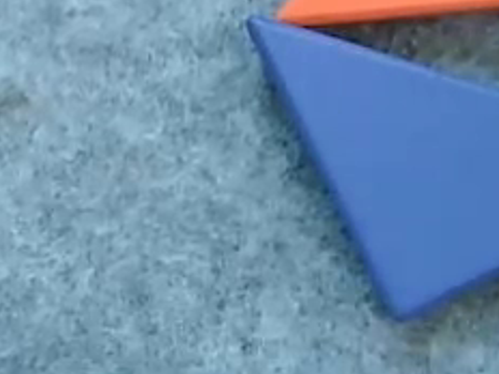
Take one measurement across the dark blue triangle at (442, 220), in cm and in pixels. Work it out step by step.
Physical span ≈ 3.1 cm
Opposite edges: (414, 316), (483, 85)
Span in pixels = √((483 − 414)² + (316 − 85)²) = 241 px
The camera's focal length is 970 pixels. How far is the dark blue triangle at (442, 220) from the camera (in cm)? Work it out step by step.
Distance from the camera = focal length × physical span ÷ span in pixels = 970 × 3.1 ÷ 241 = 12.5 cm
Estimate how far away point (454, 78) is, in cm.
12.7
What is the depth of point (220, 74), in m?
0.141
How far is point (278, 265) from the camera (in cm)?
13.7
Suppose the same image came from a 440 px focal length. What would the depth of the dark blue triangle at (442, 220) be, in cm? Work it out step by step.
Distance from the camera = focal length × physical span ÷ span in pixels = 440 × 3.1 ÷ 241 = 5.7 cm
